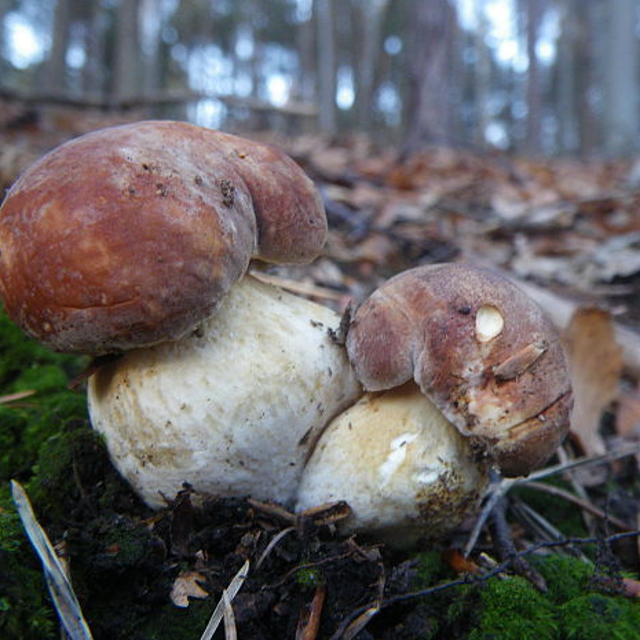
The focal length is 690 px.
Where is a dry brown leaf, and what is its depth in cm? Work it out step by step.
Location: (592, 373)
Endpoints: (591, 454), (592, 308)
Span in pixels = √((592 - 591)² + (454 - 308)²) = 146 px
True span ≈ 5.7 cm
Depth = focal length × true span / span in pixels = 690 × 5.7 / 146 = 26.9 cm
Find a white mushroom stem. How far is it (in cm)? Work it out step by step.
Location: (226, 401)
Endpoints: (110, 453), (342, 348)
Span in pixels = √((342 - 110)² + (453 - 348)²) = 255 px
True span ≈ 7.4 cm
Depth = focal length × true span / span in pixels = 690 × 7.4 / 255 = 20.0 cm
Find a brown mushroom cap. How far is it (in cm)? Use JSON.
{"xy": [143, 231], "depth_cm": 17.2}
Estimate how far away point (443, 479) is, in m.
0.200
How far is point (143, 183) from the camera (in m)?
0.176
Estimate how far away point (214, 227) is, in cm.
18.1
